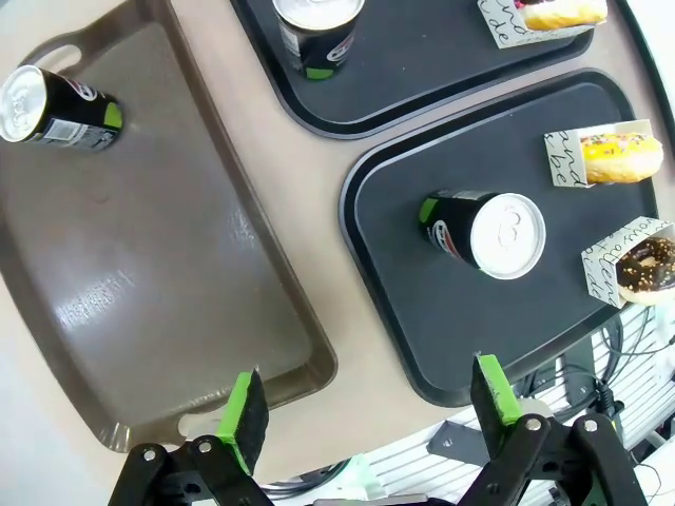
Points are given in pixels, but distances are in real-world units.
| point x=149, y=289 / point x=193, y=162 distance | 0.12 meters |
| camera range to point x=149, y=289 | 0.32 meters |
| point x=193, y=162 distance from lens | 0.30 meters |
| point x=425, y=285 / point x=514, y=251 distance | 0.13 meters |
| depth to point x=425, y=285 | 0.34 meters |
| point x=424, y=309 distance to camera | 0.35 meters |
| range to point x=495, y=162 | 0.32 meters |
| point x=44, y=205 distance to camera | 0.29 meters |
